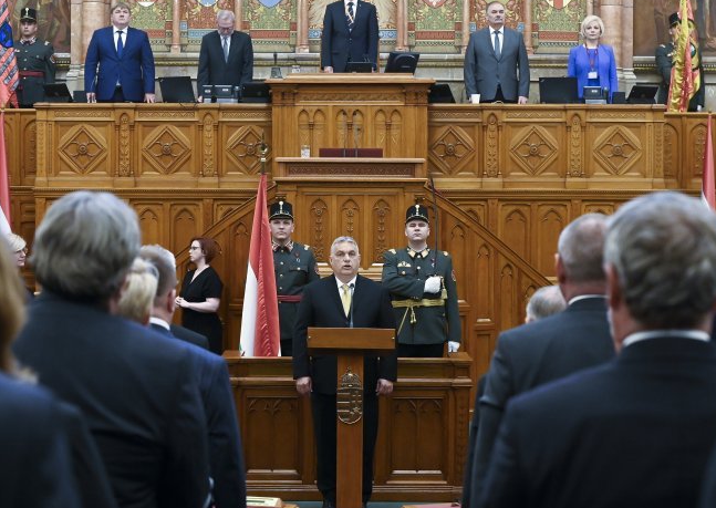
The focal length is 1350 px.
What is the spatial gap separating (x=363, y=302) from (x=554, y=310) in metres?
4.10

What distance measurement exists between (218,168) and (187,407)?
9555 millimetres

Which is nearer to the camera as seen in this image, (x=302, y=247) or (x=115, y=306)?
(x=115, y=306)

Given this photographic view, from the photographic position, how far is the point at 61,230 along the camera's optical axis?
271 cm

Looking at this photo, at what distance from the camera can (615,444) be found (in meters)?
2.26

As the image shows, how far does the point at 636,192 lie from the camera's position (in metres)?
12.0

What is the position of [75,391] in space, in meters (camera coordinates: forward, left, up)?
(2.72, 0.57, -0.28)

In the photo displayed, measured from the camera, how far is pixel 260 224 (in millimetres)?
9998

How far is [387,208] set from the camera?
1090 centimetres

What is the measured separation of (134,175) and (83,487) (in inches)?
403

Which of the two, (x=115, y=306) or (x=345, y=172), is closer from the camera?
(x=115, y=306)

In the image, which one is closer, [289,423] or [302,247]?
[289,423]

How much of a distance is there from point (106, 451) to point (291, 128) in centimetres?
914

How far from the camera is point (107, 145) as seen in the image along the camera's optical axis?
12.3 m

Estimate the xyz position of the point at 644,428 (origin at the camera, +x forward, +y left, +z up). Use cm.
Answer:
(227, -48, -30)

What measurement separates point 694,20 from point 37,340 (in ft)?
45.7

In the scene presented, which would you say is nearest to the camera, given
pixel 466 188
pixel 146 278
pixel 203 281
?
pixel 146 278

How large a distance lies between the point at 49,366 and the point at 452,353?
19.5 ft

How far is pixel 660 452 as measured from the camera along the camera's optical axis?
2271 mm

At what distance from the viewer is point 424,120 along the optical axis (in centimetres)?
1173

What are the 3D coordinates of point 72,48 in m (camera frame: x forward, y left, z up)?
(15.99, 3.39, 2.45)

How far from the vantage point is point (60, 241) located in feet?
8.92

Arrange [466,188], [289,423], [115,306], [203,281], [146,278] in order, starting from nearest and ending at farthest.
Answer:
[115,306] → [146,278] → [289,423] → [203,281] → [466,188]
